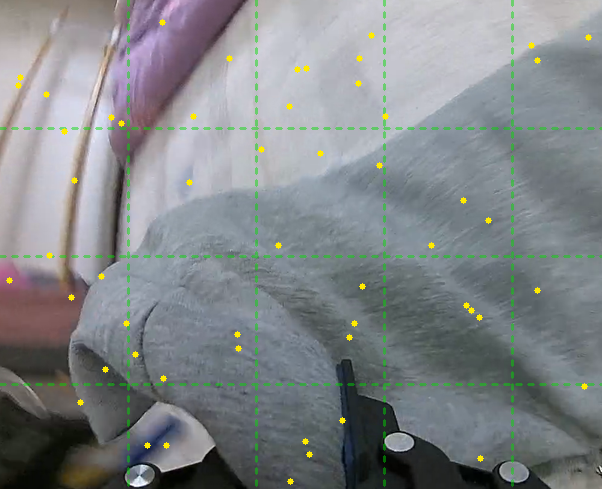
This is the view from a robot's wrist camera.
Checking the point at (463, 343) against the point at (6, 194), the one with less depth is the point at (463, 343).
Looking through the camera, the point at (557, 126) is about 143 mm away.
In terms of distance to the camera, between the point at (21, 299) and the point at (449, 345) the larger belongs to the point at (21, 299).
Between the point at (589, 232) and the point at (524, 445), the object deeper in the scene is the point at (589, 232).
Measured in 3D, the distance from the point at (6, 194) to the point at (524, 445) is 2269 mm.
